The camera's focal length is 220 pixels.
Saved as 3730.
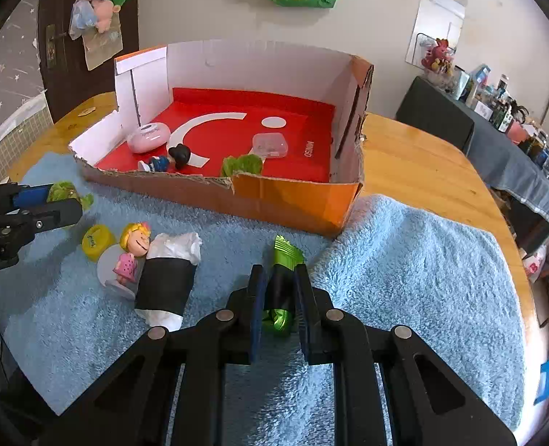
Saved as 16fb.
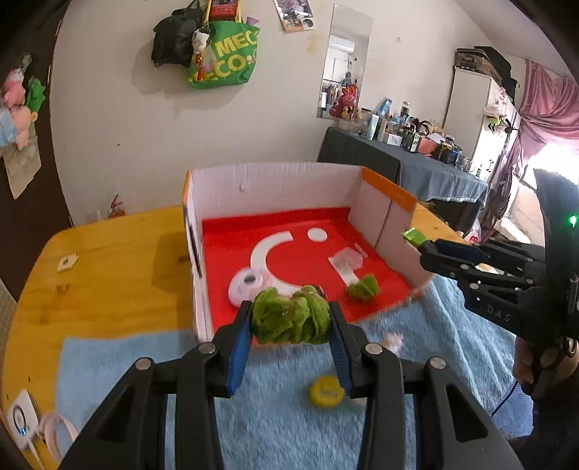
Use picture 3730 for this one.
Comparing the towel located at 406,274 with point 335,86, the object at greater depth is point 335,86.
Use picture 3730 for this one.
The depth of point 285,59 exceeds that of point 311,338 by 5.9 inches.
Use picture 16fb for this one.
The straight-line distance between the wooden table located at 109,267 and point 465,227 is 81.3 inches.
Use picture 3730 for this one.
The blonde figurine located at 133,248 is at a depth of 4.5 inches.
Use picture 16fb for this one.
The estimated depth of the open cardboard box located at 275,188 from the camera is 13.0 inches.
